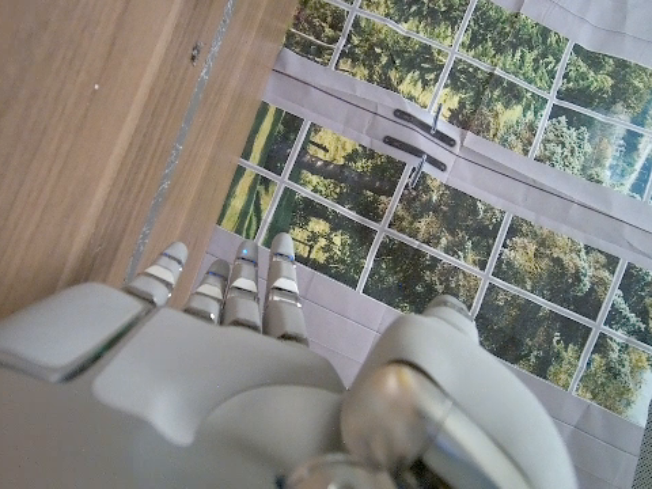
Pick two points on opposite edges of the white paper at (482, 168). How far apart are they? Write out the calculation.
Actual span ≈ 9.7 cm
Opposite edges: (471, 194), (493, 143)
Span in pixels = √((493 - 471)² + (194 - 143)²) = 56 px
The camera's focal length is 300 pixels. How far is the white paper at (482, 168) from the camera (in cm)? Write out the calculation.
Depth = focal length × actual span / span in pixels = 300 × 9.7 / 56 = 52.0 cm
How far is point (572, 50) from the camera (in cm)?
56.7
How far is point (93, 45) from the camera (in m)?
0.149
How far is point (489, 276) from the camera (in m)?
0.541
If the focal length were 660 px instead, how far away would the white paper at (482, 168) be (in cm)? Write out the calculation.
Depth = focal length × actual span / span in pixels = 660 × 9.7 / 56 = 114.3 cm
